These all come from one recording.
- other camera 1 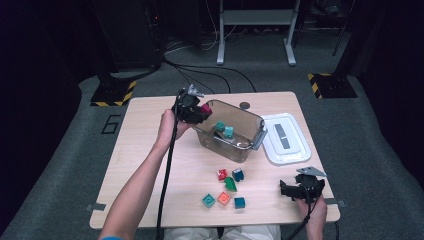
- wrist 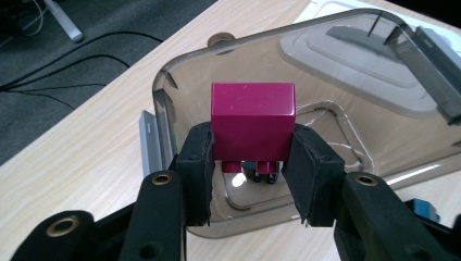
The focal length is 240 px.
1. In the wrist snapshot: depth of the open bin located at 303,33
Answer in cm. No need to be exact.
23 centimeters
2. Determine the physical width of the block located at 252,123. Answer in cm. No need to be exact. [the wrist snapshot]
3 centimeters
